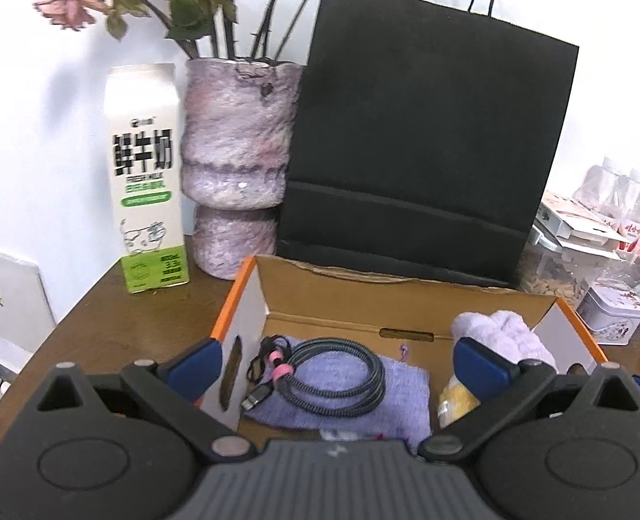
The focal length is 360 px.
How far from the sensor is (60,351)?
27.0cm

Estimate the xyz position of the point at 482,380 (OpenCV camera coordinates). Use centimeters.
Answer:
(5.4, 4.1, 11.0)

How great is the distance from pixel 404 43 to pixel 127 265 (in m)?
0.347

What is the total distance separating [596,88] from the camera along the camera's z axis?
340mm

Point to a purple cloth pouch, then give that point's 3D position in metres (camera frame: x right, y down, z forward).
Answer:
(405, 395), at (0.068, 0.110, 0.274)

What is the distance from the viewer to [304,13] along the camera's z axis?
0.353 m

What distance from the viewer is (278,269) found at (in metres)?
0.333

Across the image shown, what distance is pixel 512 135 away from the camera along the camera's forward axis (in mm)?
289

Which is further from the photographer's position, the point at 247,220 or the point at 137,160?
the point at 247,220

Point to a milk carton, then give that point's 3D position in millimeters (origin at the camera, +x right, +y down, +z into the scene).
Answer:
[147,181], at (-165, -74, 311)

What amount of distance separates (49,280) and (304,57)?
67.0 cm

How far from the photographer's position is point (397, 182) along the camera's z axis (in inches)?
13.25

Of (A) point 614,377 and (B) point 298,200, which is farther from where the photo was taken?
(B) point 298,200

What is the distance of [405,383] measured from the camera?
28.6cm

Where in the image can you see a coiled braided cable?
(326, 376)

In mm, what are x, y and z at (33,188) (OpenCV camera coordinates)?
(-538, -128, 511)

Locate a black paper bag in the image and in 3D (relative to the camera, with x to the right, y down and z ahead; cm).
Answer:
(419,147), at (9.2, -10.5, 31.8)

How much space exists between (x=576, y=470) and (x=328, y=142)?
12.71 inches

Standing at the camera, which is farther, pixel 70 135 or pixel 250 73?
pixel 70 135

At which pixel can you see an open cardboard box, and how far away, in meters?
[438,302], 0.339 meters

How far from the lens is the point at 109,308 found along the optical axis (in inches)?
13.14

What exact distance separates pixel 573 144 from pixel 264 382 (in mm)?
476
